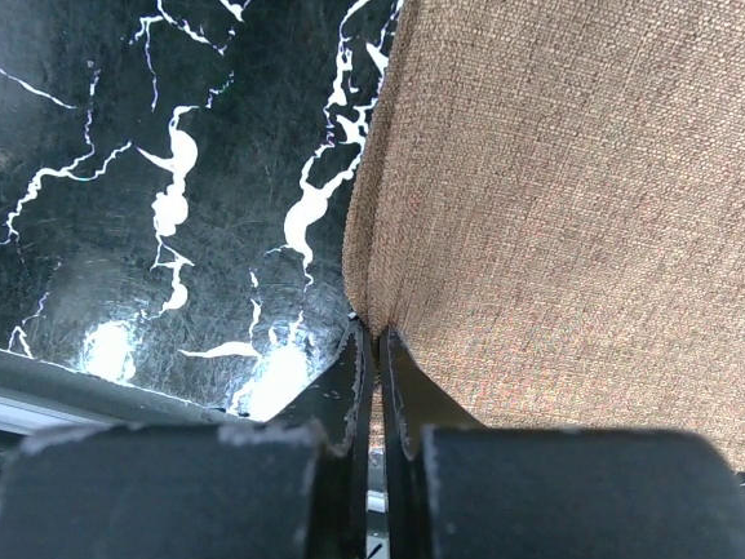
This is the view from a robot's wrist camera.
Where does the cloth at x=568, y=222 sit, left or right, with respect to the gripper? right
